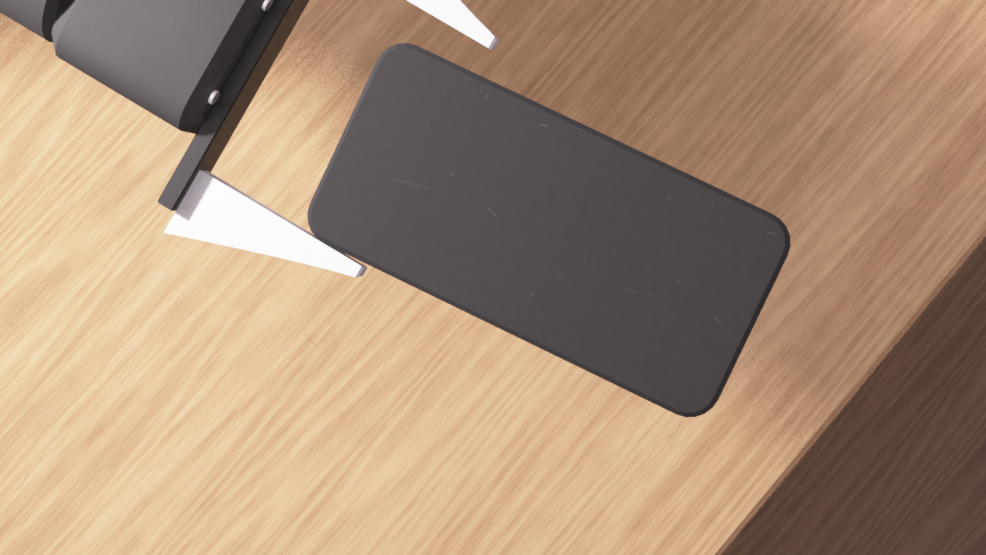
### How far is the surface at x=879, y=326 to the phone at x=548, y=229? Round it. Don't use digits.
thirty-six centimetres

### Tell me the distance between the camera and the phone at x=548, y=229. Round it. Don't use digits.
eighty-one centimetres

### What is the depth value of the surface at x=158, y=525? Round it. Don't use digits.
one hundred twelve centimetres

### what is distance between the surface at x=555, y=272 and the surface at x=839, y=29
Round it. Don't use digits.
forty centimetres

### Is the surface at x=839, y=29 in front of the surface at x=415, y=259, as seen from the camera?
no

